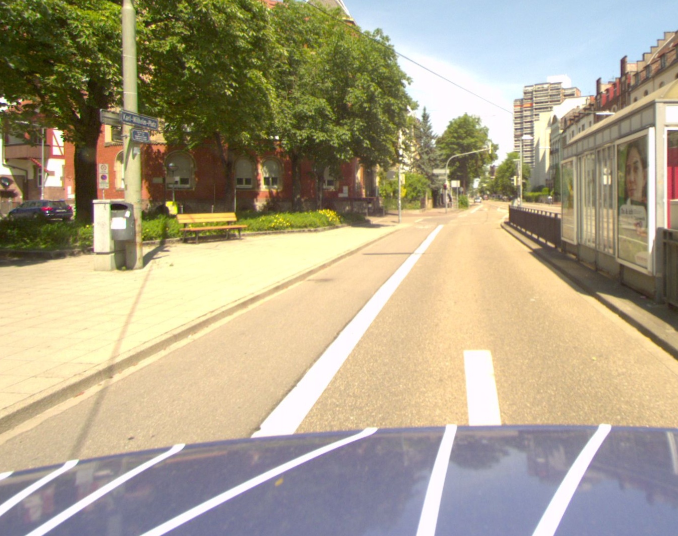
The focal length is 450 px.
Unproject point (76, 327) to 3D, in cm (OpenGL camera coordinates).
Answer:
(-303, -65, -668)

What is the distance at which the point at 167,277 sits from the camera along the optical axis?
32.7 feet

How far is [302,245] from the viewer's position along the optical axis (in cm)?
1530

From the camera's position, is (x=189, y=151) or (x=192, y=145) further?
(x=189, y=151)

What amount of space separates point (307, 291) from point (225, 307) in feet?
5.68

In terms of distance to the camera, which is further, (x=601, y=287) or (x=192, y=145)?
(x=192, y=145)

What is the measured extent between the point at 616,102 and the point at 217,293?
66473 mm

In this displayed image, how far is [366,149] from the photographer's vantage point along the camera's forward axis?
21564 millimetres

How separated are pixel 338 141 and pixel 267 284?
13271mm

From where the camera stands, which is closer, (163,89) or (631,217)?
(631,217)

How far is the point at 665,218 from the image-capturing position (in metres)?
4.73

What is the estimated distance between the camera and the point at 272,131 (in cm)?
2033

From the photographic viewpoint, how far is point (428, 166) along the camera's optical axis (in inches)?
2127

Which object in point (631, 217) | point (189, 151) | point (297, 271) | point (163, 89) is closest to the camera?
point (631, 217)

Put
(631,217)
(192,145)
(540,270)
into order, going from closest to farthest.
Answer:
(631,217), (540,270), (192,145)

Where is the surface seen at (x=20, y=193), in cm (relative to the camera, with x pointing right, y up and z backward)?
(-2820, 747, -5004)

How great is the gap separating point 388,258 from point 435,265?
201 centimetres

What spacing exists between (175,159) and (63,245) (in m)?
24.1

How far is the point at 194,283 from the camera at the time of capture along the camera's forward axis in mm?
9354

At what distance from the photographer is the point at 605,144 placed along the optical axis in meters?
6.49

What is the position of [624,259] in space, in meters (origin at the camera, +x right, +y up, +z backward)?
(4.03, 0.06, -5.74)

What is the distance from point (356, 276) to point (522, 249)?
5.80m

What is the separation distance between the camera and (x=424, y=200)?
143ft
